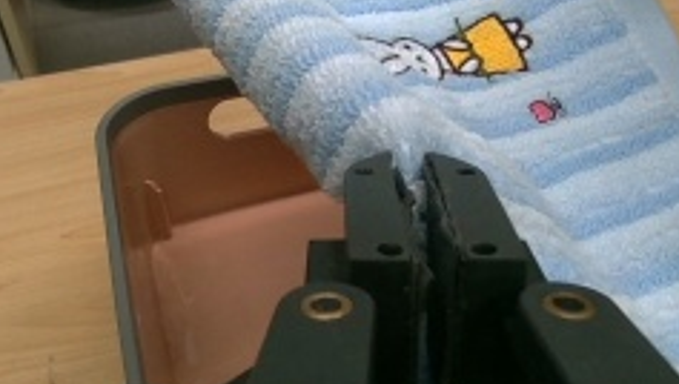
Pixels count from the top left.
est. distance the spot at pixel (32,184) to the spot at pixel (210,328) (cm): 16.4
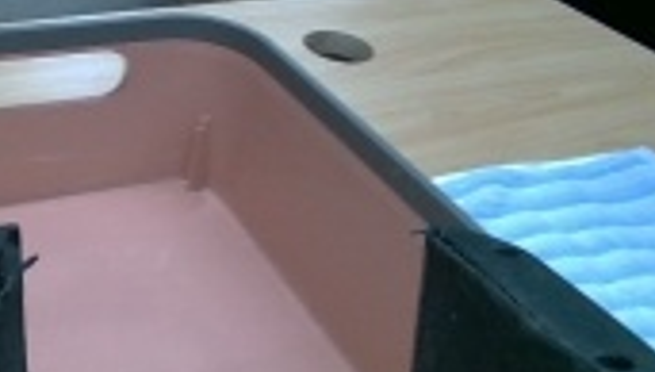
est. distance the spot at pixel (304,270) to the spot at pixel (300,128) (cm): 6.0
